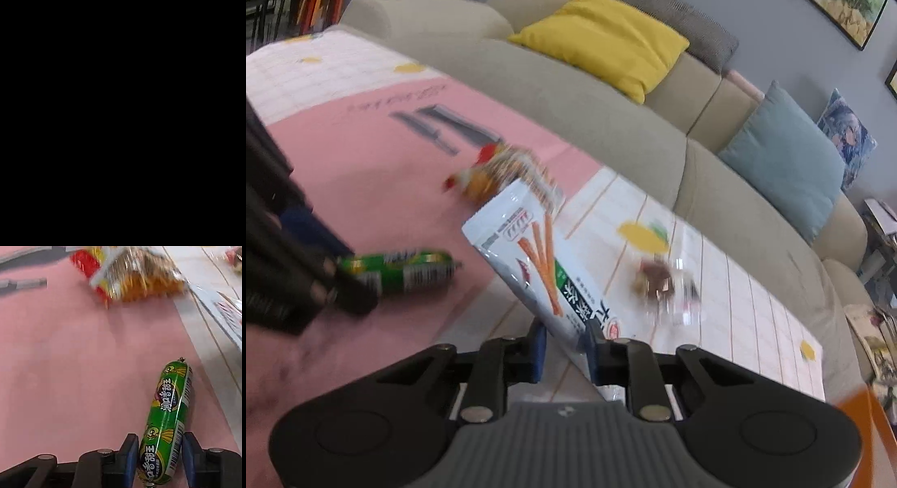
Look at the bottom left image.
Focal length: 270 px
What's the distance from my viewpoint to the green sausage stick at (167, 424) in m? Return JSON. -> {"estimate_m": 0.142}
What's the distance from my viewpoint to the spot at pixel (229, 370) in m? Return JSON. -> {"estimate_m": 0.203}
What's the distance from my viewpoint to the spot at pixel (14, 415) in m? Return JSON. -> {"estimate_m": 0.178}
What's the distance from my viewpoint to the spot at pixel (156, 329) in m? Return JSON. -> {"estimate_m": 0.221}
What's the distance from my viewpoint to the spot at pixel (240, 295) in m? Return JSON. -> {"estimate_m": 0.252}
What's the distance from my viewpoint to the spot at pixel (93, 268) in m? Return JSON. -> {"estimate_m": 0.221}
